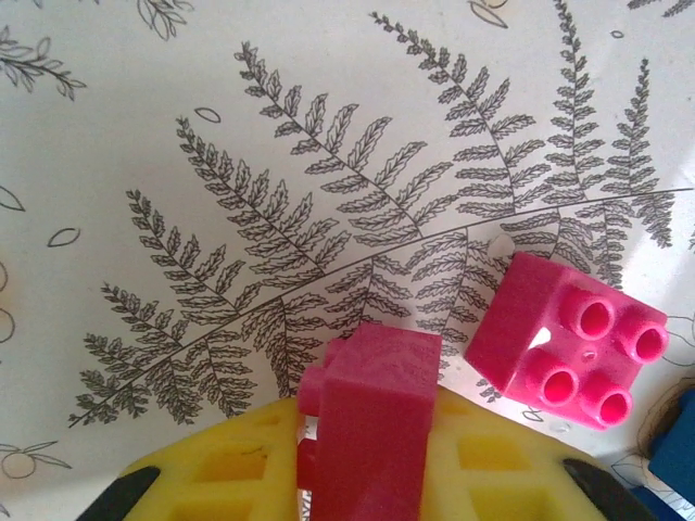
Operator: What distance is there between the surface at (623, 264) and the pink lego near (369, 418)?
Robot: Approx. 3.4 inches
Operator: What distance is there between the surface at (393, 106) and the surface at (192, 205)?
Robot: Approx. 1.9 inches
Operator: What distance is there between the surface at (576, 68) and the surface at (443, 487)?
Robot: Approx. 3.8 inches
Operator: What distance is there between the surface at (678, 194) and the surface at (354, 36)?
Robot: Approx. 3.8 inches
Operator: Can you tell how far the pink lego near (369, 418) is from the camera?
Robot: Approx. 2.9 inches
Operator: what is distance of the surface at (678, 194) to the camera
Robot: Approx. 4.4 inches
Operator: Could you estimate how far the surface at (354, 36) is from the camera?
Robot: Approx. 3.5 inches
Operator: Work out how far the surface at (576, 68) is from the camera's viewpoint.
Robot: Approx. 3.9 inches
